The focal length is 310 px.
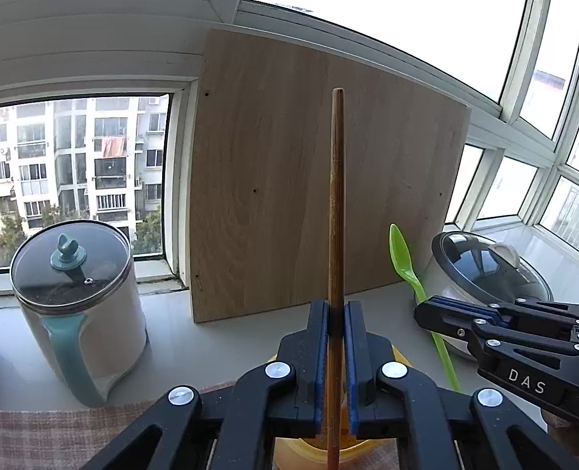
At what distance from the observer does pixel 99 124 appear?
1.214 ft

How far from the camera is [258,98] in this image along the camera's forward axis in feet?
1.187

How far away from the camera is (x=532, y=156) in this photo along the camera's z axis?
933 mm

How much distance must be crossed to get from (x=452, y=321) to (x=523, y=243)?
4.160ft

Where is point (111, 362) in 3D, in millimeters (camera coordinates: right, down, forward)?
(-216, 148, 301)

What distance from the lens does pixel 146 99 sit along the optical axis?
15.06 inches

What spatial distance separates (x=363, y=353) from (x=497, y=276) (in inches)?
19.60

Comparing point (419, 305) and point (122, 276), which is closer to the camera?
point (419, 305)

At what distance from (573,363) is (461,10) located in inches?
31.46

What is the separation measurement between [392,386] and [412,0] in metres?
0.691

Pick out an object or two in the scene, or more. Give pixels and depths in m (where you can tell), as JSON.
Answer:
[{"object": "chopstick", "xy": [335, 225]}, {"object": "rice cooker", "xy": [489, 276], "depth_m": 0.449}]

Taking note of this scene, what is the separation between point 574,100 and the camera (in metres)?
0.902

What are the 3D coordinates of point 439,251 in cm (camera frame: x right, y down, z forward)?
(25.7, 3.0, 49.1)

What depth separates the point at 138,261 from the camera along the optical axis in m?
0.508

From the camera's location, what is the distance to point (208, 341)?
42.8 centimetres

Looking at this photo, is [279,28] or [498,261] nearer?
[279,28]

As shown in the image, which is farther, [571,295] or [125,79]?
[571,295]

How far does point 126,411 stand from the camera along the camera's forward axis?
29.5 centimetres
